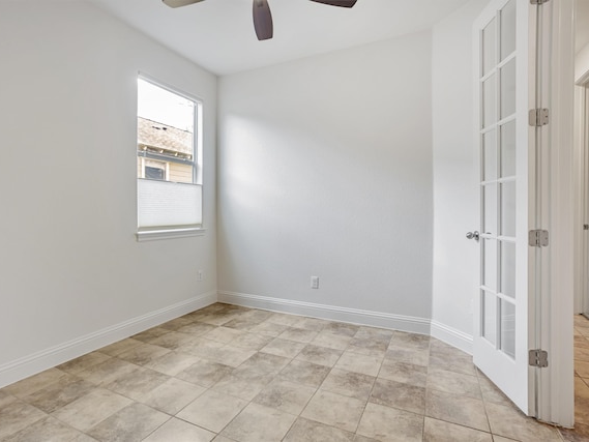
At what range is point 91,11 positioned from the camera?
2376mm

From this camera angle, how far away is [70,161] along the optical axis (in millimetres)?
2267

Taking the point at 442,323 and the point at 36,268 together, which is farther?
the point at 442,323

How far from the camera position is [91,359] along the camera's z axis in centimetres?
228

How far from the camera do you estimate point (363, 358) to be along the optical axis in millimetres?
2390

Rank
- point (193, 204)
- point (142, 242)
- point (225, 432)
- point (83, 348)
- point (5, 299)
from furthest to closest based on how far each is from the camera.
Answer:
point (193, 204)
point (142, 242)
point (83, 348)
point (5, 299)
point (225, 432)

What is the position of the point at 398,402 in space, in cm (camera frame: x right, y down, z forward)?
(59, 105, 183)

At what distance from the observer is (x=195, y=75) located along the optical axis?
342cm

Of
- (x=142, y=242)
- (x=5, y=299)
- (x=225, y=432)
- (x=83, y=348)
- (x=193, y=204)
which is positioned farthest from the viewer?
(x=193, y=204)

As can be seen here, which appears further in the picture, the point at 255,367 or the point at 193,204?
the point at 193,204

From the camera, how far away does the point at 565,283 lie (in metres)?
1.64

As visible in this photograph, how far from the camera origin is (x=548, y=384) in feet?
5.53

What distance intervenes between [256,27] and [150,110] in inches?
56.9

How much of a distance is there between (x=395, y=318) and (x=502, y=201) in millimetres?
1465

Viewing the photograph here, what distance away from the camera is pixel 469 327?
2526mm

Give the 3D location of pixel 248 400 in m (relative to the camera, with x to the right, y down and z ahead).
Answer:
(-0.27, 1.05, 1.83)

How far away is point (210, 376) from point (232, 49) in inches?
116

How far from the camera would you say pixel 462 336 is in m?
2.57

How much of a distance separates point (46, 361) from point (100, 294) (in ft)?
1.84

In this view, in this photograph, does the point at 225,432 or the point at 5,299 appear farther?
the point at 5,299

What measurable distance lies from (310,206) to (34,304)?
2398mm

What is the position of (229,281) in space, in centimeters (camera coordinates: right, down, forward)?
(-79, 72, 375)

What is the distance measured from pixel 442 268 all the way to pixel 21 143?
3.30 meters
